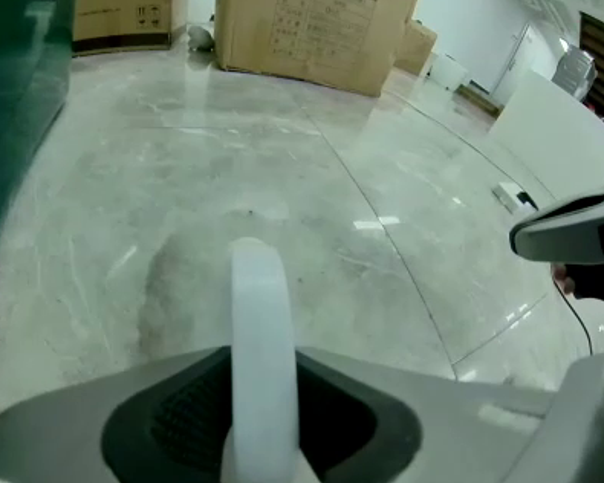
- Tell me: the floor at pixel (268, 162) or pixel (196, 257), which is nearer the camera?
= pixel (196, 257)
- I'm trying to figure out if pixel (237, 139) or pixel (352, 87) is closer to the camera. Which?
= pixel (237, 139)
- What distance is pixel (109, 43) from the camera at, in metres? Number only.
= 0.507
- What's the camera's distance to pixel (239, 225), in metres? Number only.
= 0.221
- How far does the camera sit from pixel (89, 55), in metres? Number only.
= 0.491
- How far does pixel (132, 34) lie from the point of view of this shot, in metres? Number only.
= 0.524
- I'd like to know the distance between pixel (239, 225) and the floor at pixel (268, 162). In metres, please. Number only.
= 0.122
